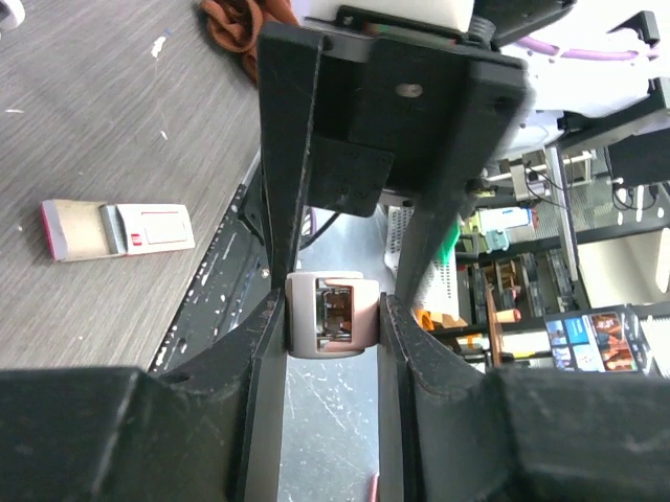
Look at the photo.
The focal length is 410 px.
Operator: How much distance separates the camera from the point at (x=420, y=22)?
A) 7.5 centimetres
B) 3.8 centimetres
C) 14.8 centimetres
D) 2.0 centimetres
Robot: C)
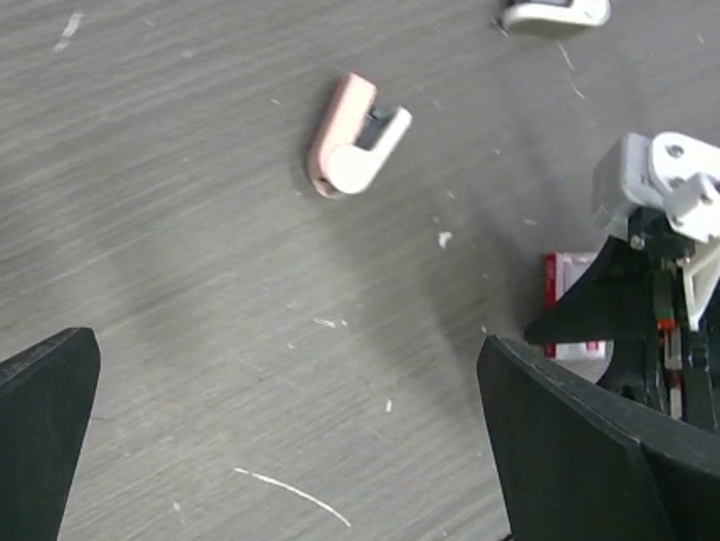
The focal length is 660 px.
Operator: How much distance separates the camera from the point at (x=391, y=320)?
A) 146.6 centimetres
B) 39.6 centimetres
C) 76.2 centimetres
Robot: B)
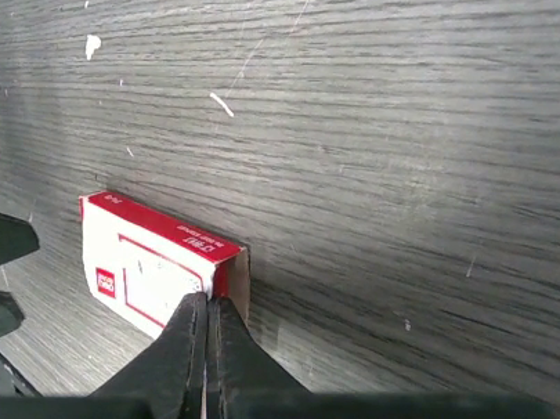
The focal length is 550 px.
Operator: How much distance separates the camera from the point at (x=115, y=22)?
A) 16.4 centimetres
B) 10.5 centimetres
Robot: A)
